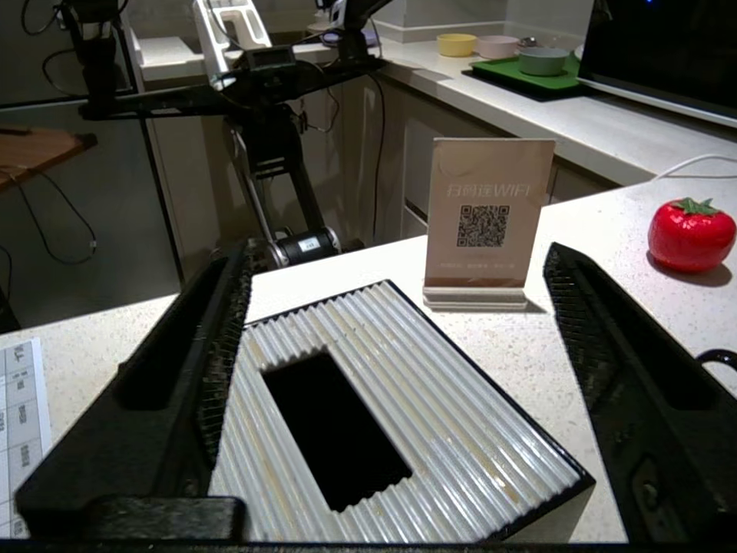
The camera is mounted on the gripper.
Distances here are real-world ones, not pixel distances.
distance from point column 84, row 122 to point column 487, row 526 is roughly 62.5 inches
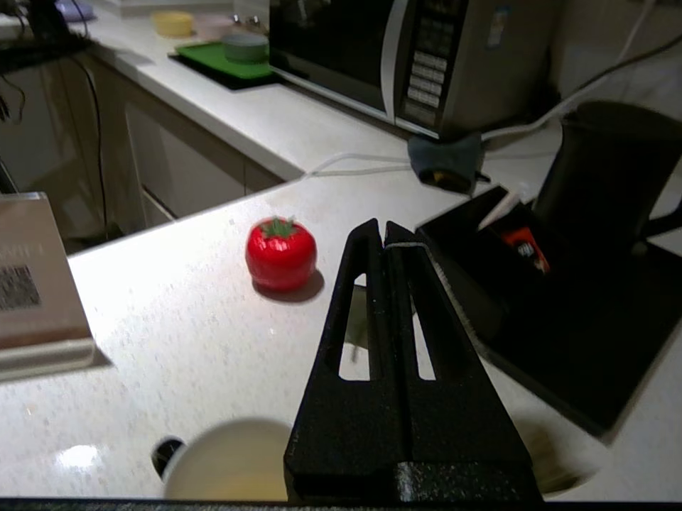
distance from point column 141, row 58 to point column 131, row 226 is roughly 28.2 inches
